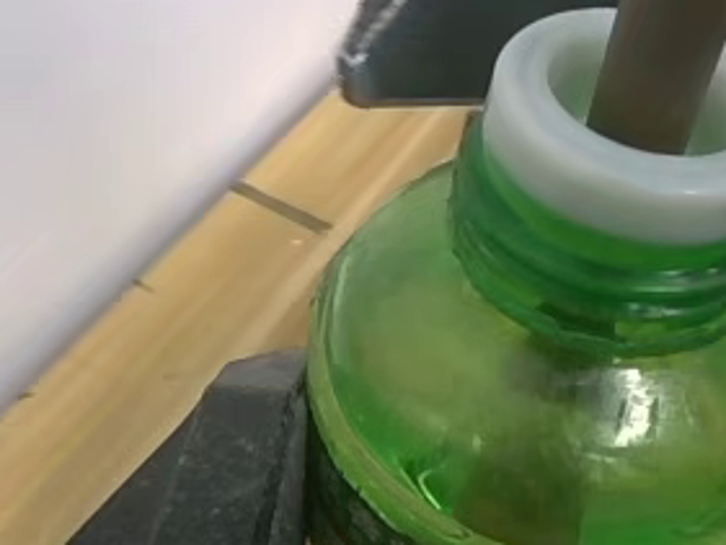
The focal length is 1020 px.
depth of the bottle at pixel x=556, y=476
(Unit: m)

0.071

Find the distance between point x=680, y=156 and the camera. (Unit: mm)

69

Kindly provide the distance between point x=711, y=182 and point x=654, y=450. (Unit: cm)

2.1

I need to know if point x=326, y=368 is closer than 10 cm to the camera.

yes

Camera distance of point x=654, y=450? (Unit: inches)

2.8

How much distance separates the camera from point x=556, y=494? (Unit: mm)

71

